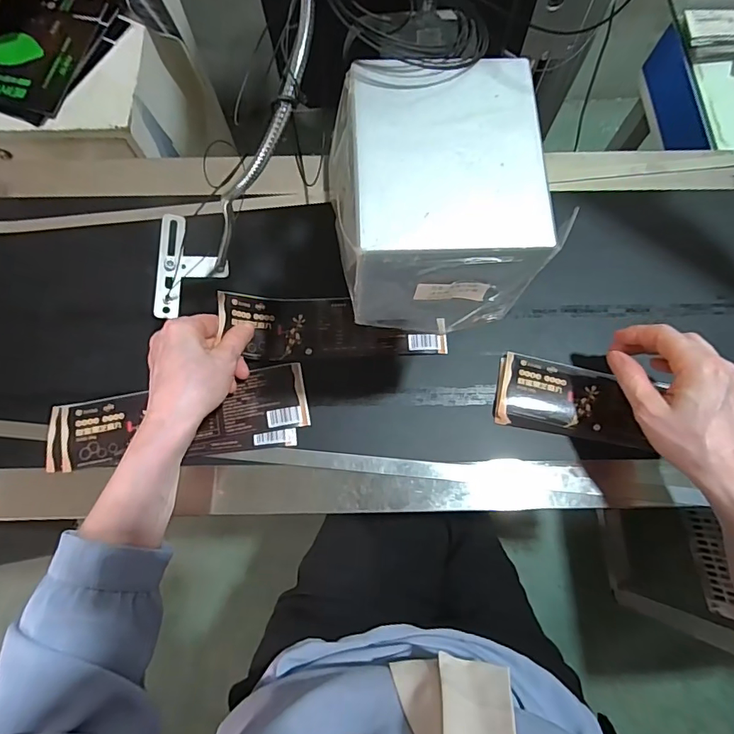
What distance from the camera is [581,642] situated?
3.373 ft

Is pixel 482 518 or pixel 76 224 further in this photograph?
pixel 482 518

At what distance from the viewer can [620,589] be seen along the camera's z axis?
1000mm

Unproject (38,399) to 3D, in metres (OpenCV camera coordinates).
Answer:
(-0.335, 0.034, 0.477)

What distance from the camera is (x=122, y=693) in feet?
1.050

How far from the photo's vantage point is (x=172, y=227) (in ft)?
1.424

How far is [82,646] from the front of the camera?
1.020 ft

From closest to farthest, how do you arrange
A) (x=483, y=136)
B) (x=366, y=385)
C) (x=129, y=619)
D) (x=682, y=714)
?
1. (x=483, y=136)
2. (x=129, y=619)
3. (x=366, y=385)
4. (x=682, y=714)

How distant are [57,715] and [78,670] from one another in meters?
0.025

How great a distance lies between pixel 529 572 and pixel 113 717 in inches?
37.05

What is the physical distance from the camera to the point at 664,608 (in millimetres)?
930

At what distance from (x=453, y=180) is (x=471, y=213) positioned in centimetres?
1.9

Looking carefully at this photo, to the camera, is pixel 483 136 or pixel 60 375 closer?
pixel 483 136

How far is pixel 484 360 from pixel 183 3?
36.99 inches

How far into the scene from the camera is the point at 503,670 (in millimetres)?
397

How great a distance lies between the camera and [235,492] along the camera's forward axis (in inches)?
18.72

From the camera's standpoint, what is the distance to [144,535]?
1.183 feet

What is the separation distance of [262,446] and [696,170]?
0.569m

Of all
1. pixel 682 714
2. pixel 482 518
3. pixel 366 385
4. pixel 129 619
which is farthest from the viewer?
pixel 682 714

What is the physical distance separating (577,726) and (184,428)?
44.9 cm

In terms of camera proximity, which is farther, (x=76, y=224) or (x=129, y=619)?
(x=76, y=224)

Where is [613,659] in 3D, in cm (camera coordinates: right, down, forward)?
(52.9, 62.6, 100.0)

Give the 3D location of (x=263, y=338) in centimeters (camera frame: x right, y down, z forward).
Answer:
(-10.4, -2.9, 47.2)
